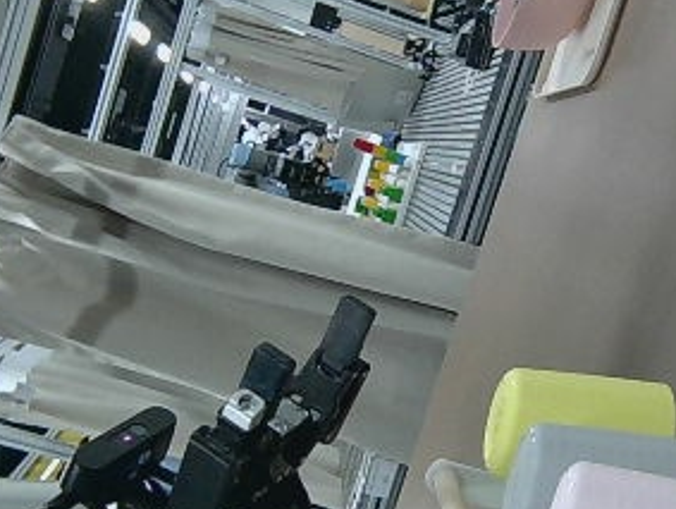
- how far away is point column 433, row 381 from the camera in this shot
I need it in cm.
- around 218.8 cm
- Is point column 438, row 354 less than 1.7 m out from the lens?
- no
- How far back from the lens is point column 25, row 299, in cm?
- around 223.5 cm
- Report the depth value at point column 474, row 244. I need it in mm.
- around 2220 mm
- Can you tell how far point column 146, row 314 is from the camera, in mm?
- around 2240 mm
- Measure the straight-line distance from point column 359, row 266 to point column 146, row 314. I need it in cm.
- around 44.2 cm
